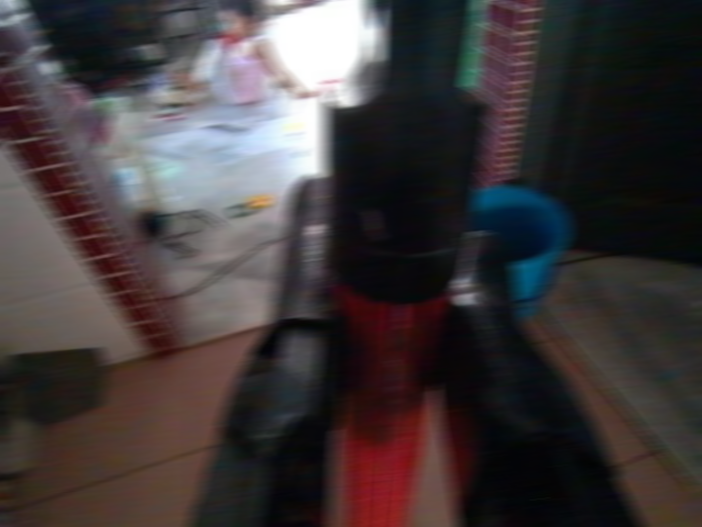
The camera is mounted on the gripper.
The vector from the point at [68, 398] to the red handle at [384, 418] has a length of 42.8 inches.
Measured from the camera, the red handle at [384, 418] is 3.6 inches away.
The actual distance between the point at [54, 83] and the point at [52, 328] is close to 19.5 inches.
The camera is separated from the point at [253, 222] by 55.0 inches.
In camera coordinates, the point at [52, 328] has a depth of 37.0 inches.
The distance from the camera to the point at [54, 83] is 31.6 inches.
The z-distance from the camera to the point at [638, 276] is 43.1 inches.
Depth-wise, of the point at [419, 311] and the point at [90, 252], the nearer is the point at [419, 311].
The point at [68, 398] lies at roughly 37.3 inches from the camera.
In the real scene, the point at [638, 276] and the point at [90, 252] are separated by 48.4 inches, point to point.
